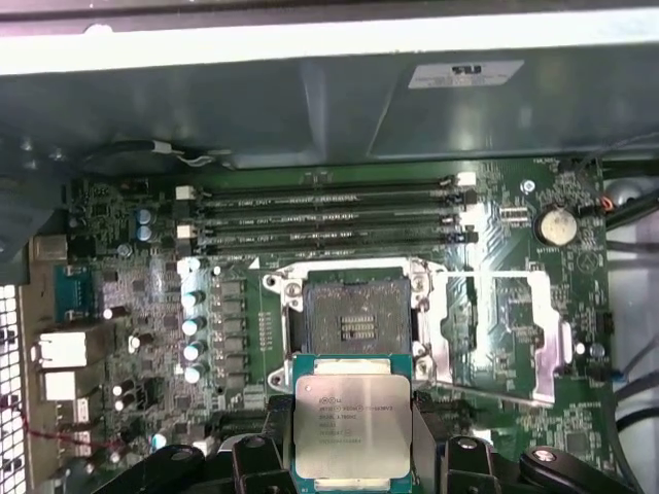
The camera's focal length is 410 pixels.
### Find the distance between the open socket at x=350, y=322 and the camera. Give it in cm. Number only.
22.7

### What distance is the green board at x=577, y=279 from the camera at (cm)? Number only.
22.9

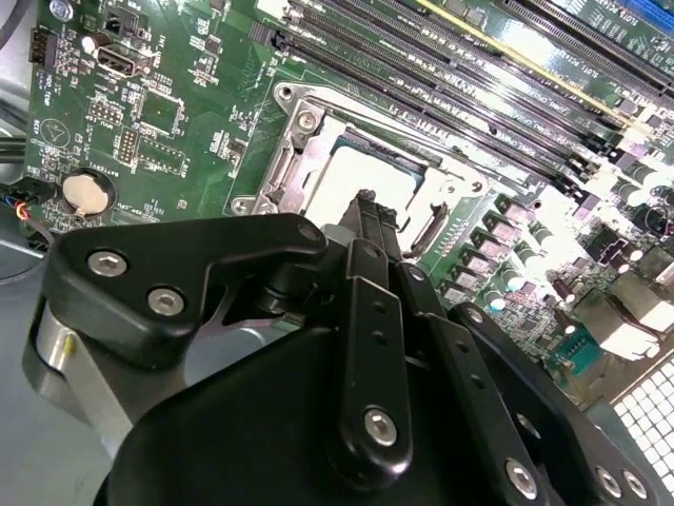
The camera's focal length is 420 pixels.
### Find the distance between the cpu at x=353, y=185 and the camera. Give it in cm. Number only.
18.2

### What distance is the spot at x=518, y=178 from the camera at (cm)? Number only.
18.8

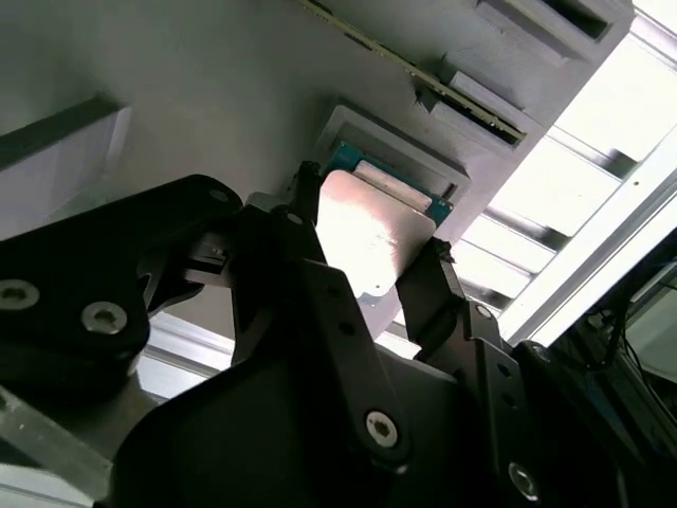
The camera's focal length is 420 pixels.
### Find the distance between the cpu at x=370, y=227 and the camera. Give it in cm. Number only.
14.4

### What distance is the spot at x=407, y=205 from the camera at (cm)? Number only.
14.0

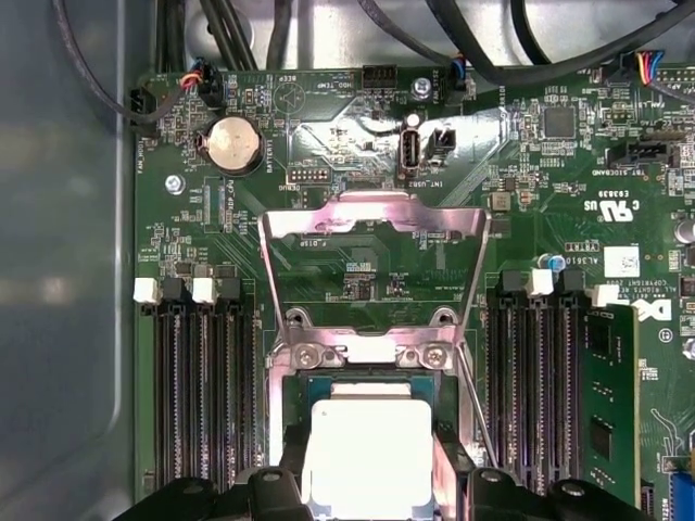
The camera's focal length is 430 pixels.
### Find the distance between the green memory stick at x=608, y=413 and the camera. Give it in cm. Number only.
13.9

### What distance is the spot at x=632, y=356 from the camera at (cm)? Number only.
12.8

